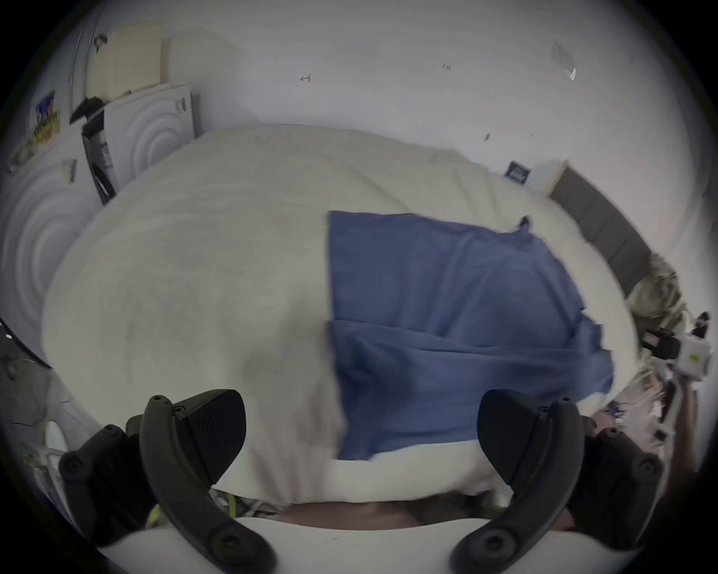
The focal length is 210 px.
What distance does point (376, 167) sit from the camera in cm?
51.6

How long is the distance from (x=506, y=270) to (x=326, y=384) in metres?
0.37

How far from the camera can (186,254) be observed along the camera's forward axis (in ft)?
0.81

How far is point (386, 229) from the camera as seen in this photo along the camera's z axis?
1.134 ft

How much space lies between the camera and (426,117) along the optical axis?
807 millimetres

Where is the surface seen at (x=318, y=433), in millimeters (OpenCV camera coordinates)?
(-38, 136, 166)

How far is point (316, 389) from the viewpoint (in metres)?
0.19

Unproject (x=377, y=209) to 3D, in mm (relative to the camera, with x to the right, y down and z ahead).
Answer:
(34, -147, 381)

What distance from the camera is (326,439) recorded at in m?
0.16

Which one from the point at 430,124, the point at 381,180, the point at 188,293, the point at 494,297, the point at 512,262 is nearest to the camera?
the point at 188,293

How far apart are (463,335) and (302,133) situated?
0.84 metres

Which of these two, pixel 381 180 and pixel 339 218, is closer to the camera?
pixel 339 218

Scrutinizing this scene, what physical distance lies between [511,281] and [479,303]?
0.387 ft

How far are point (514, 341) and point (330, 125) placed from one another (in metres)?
1.14

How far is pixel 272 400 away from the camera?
0.573ft

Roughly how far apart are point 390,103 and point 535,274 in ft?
3.21

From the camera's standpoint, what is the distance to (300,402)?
0.18m

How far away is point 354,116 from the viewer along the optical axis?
82.8 cm

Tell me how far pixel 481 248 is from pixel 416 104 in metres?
0.90

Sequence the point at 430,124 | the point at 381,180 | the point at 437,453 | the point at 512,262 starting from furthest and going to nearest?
the point at 430,124 > the point at 381,180 > the point at 512,262 > the point at 437,453

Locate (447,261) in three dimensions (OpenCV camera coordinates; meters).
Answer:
(0.143, -0.044, 0.327)

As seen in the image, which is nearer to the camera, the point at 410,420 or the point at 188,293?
the point at 410,420

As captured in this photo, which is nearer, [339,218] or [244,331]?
[244,331]
